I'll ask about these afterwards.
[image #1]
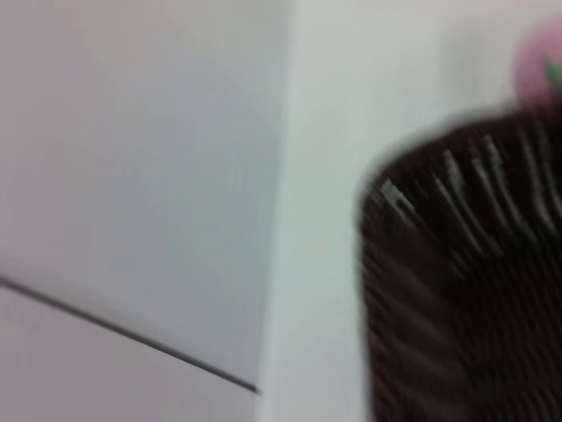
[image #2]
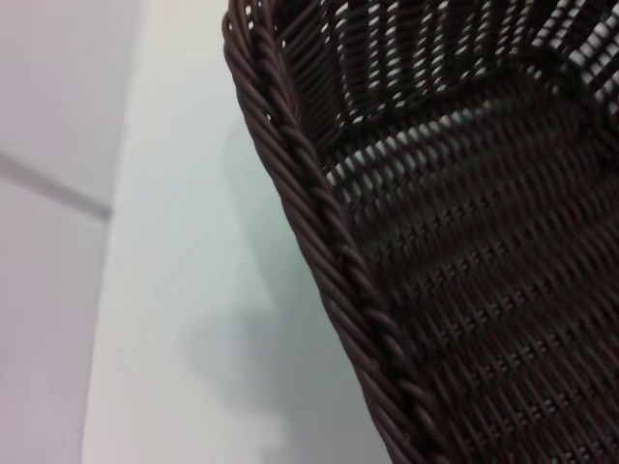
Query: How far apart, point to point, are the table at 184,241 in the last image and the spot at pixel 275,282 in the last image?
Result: Just about 71 millimeters.
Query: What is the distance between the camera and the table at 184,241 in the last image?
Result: Roughly 413 millimeters from the viewpoint.
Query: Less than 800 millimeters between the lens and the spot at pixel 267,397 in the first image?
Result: Yes
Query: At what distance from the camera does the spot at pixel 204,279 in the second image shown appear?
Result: 405 millimeters or so.
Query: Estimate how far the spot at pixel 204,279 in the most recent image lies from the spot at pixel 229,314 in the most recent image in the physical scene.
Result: Looks like 30 millimeters.
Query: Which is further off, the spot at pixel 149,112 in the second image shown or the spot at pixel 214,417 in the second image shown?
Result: The spot at pixel 149,112 in the second image shown, by depth.
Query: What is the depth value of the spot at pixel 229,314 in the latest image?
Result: Estimated at 397 millimeters.
